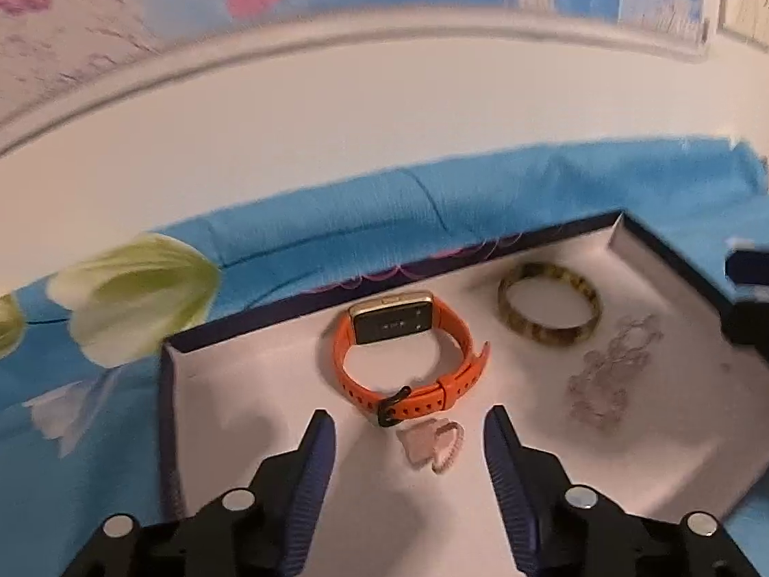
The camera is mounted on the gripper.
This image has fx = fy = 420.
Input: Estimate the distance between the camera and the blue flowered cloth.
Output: The camera sees the blue flowered cloth at a depth of 21.7cm.
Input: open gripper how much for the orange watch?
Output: The true width of the orange watch is 6.8cm.
